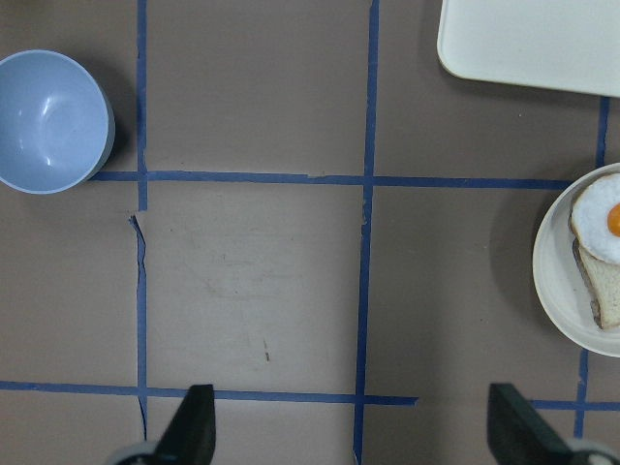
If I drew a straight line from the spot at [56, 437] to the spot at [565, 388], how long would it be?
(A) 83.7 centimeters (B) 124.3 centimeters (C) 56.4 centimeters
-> C
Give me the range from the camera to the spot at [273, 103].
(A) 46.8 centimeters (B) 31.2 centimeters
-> A
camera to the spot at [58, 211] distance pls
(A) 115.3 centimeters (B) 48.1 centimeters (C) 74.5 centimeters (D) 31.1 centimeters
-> B
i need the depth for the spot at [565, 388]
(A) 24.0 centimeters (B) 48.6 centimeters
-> B
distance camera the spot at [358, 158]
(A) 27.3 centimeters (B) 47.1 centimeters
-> B
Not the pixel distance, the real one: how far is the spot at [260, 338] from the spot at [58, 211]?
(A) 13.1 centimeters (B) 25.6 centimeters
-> B
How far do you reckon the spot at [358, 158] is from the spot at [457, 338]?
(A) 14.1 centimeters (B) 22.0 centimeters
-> B
